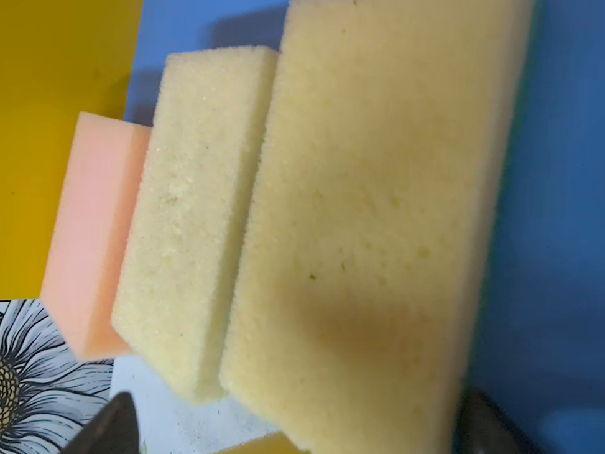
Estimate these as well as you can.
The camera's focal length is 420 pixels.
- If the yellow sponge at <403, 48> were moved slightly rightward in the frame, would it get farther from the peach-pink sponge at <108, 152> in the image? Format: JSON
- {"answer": "yes"}
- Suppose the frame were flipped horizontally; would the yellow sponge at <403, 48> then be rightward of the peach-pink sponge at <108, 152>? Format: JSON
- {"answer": "no"}
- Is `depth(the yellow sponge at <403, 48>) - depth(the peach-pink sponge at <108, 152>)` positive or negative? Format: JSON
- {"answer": "negative"}
